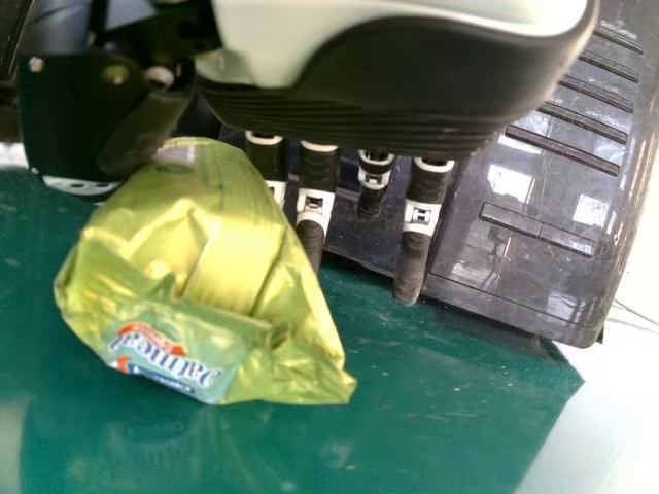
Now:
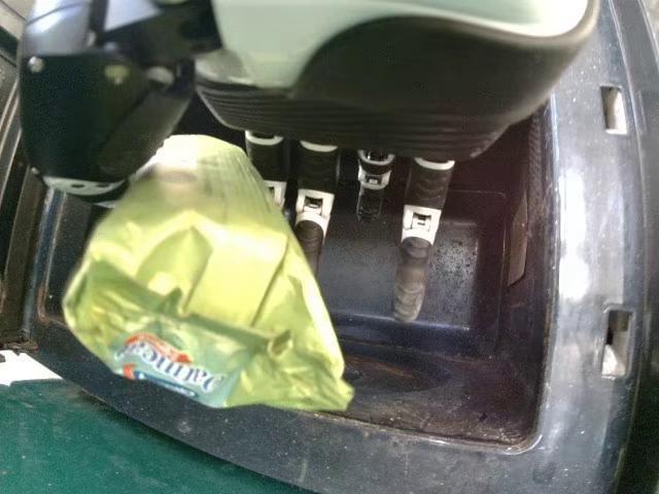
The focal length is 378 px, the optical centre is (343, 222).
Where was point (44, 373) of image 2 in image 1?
hidden
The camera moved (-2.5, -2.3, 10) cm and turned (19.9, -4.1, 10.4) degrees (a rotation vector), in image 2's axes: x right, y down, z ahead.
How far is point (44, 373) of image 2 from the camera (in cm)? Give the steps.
In image 1: hidden, so can't triangulate
Estimated depth ≈ 21.0 cm
